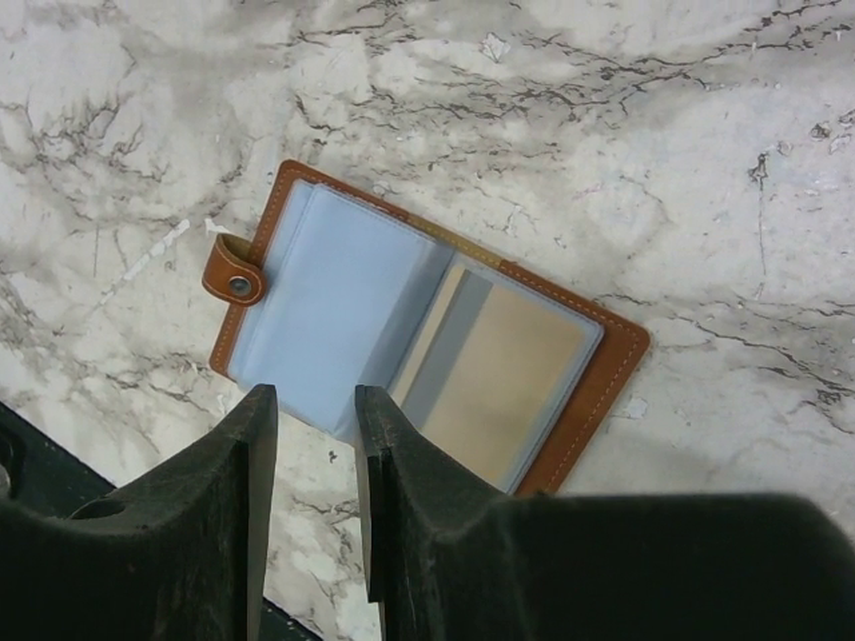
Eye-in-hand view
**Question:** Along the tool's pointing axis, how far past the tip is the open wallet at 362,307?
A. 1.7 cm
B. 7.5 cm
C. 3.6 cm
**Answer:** B. 7.5 cm

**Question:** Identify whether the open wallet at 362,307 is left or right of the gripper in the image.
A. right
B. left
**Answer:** A. right

